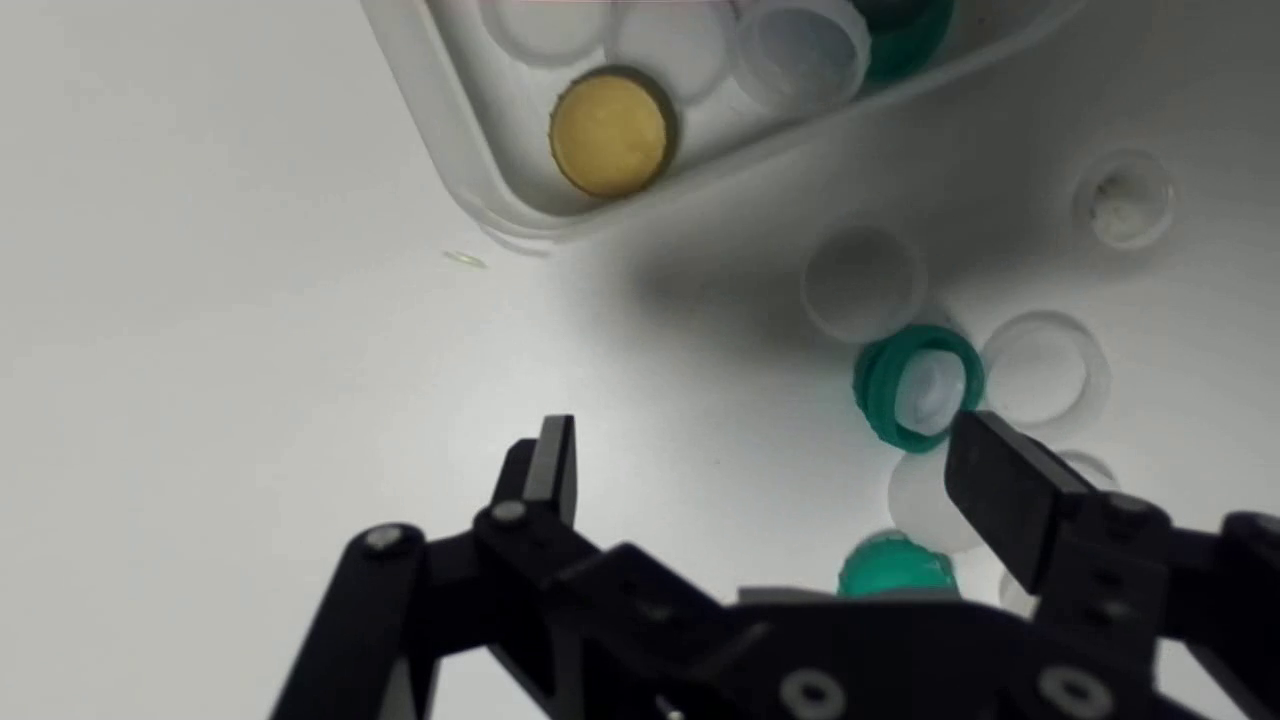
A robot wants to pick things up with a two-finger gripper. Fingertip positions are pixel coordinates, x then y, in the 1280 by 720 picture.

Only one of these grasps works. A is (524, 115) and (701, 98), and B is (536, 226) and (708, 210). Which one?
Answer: A

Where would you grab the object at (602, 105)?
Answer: [[586, 283], [604, 22]]

